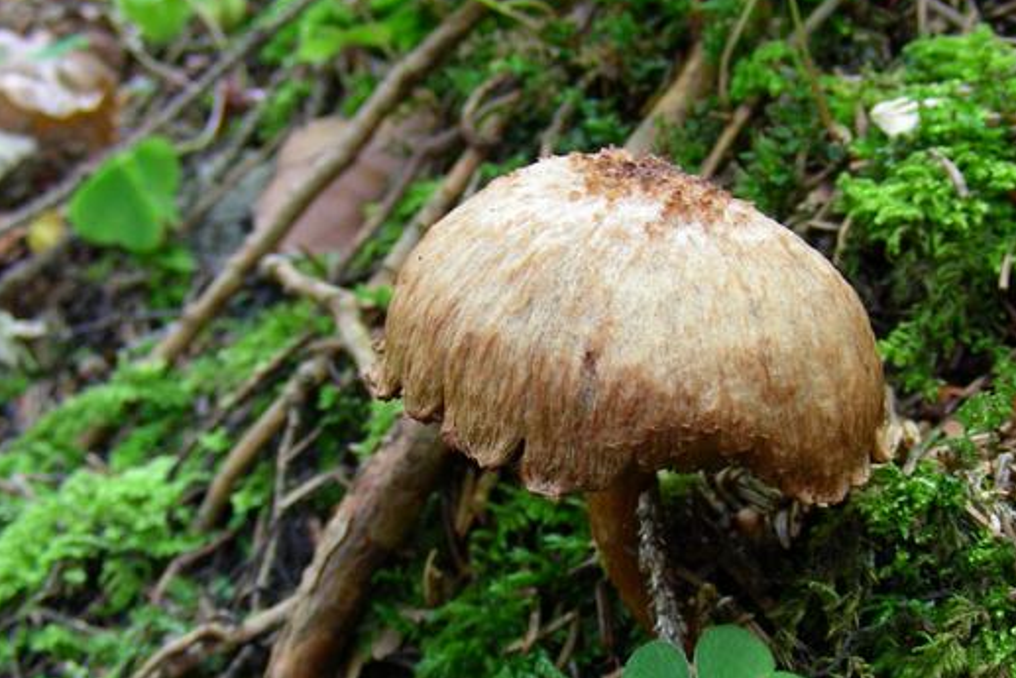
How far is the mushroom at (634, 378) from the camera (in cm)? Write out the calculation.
Edges: (479, 189), (840, 501)
Real size ≈ 7.1 cm
Size in pixels = √((840 - 479)² + (501 - 189)²) = 477 px
Focal length ≈ 1510 px
Depth = focal length × real size / size in pixels = 1510 × 7.1 / 477 = 22.5 cm
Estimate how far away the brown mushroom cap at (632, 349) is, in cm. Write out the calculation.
Edges: (375, 374), (885, 374)
Real size ≈ 7.4 cm
Size in pixels = 885 - 375 = 510 px
Depth = focal length × real size / size in pixels = 1510 × 7.4 / 510 = 21.9 cm
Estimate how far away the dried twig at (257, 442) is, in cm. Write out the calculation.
Edges: (328, 349), (195, 523)
Real size ≈ 4.6 cm
Size in pixels = √((328 - 195)² + (523 - 349)²) = 219 px
Depth = focal length × real size / size in pixels = 1510 × 4.6 / 219 = 31.7 cm
